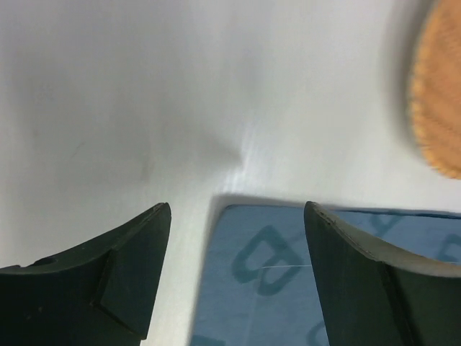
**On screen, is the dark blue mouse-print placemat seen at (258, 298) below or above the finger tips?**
below

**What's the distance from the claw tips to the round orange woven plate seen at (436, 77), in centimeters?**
16.9 cm

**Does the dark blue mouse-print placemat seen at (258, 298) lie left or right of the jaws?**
right

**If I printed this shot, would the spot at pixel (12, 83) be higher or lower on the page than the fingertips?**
higher

